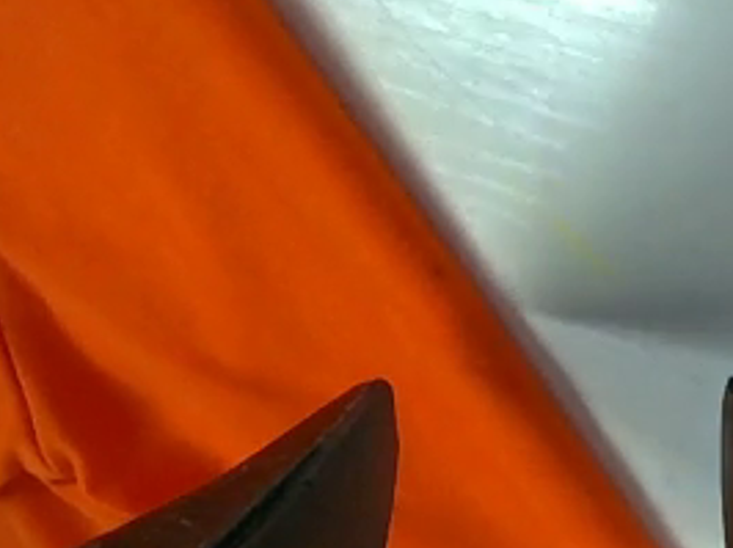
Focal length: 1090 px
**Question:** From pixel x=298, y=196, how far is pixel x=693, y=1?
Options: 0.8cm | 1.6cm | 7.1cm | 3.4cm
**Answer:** 7.1cm

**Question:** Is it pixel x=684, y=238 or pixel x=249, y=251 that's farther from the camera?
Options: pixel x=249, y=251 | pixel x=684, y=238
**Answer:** pixel x=249, y=251

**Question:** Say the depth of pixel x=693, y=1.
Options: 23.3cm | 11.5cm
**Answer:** 11.5cm

